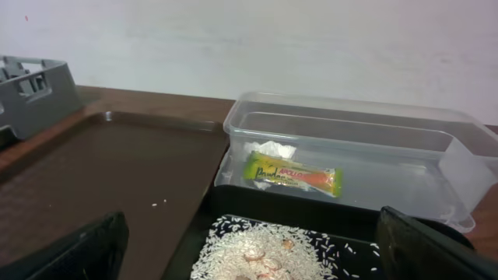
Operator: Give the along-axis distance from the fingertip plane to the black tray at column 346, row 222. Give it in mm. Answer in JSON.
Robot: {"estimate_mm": 142}
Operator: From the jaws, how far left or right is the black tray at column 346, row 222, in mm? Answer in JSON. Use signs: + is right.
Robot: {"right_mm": 109}
